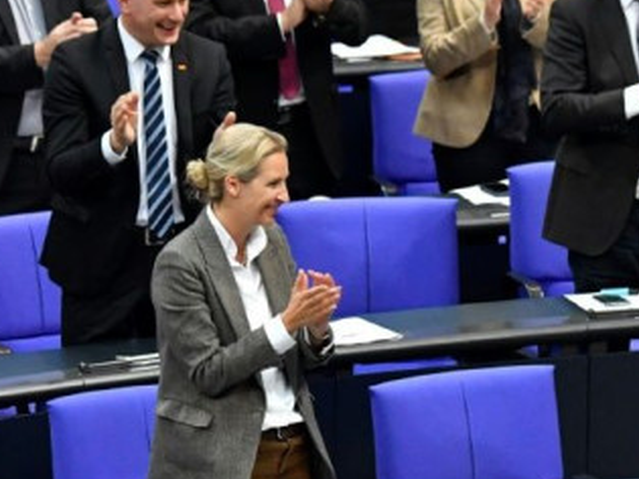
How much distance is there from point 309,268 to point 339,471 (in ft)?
2.82

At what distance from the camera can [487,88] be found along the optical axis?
16538mm

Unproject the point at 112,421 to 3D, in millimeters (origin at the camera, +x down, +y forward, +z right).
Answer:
(405, 13499, -461)

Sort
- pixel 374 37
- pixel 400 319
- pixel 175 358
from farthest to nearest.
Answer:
1. pixel 374 37
2. pixel 400 319
3. pixel 175 358

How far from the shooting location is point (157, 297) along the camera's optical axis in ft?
41.5

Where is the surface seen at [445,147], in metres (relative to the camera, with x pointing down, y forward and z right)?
(-0.26, 16.81, 0.35)

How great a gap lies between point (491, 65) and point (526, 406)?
2966 mm

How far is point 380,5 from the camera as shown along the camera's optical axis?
19.1 metres

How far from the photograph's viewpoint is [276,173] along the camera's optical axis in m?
12.6

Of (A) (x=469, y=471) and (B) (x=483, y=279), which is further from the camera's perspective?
(B) (x=483, y=279)

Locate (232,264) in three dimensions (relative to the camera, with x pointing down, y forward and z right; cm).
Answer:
(5, 1272, -18)

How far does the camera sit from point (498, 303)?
15186 millimetres

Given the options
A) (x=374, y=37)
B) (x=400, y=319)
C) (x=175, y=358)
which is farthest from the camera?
(x=374, y=37)

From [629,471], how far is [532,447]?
127cm

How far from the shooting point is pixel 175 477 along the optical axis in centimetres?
1262

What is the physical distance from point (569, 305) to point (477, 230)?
1363 millimetres

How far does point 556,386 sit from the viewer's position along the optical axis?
14.7 meters

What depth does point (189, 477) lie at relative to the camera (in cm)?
1261

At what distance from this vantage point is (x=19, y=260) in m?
15.5

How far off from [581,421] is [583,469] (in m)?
0.12

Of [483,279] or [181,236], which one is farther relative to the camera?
[483,279]

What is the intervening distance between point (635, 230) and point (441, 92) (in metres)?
1.68
